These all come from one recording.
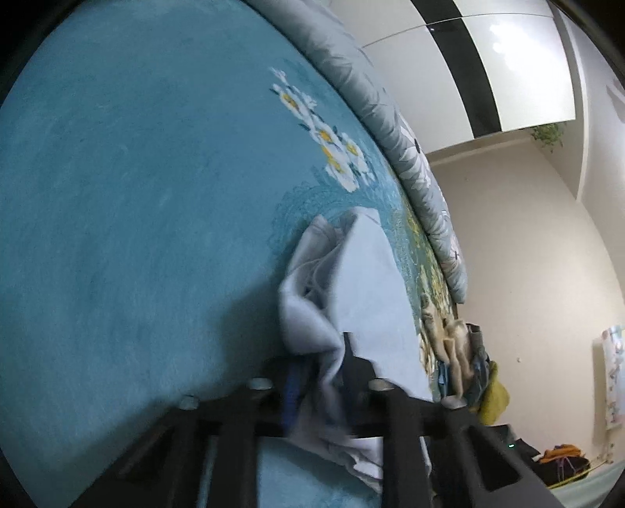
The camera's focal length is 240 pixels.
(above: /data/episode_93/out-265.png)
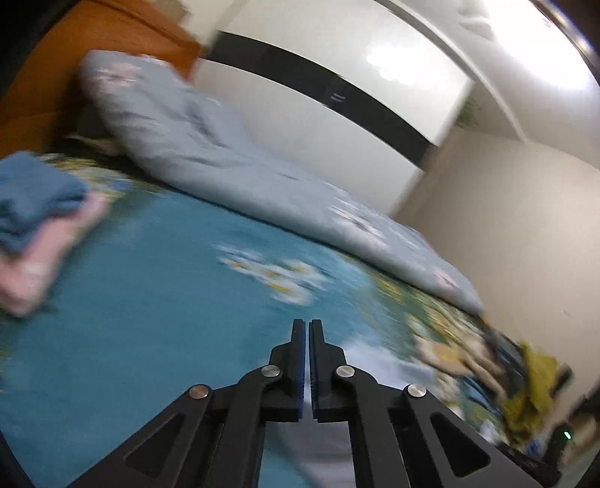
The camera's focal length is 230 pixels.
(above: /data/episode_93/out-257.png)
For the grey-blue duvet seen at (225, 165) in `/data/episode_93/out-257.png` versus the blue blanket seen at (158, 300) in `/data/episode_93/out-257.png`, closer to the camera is the blue blanket.
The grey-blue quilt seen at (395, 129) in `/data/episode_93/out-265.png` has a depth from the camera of 43.7 cm.
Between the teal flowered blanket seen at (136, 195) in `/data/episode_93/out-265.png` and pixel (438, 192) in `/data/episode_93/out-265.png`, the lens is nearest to the teal flowered blanket seen at (136, 195) in `/data/episode_93/out-265.png`.
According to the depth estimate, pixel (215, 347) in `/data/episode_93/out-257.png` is 24.7 cm from the camera.
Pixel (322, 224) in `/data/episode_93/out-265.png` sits 17.5 cm from the camera.
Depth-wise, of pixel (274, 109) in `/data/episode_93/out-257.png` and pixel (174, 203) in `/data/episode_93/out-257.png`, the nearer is pixel (174, 203) in `/data/episode_93/out-257.png`.
